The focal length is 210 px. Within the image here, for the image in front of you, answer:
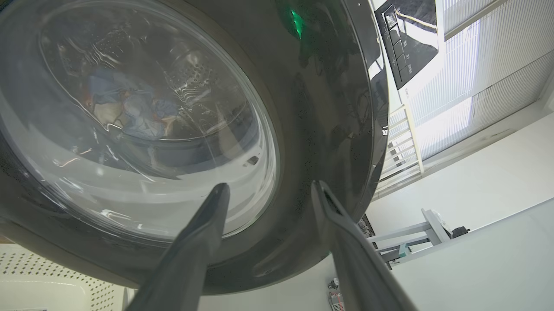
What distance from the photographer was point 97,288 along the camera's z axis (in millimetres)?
418

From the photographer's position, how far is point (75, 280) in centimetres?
41.6

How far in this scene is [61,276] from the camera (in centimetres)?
39.9
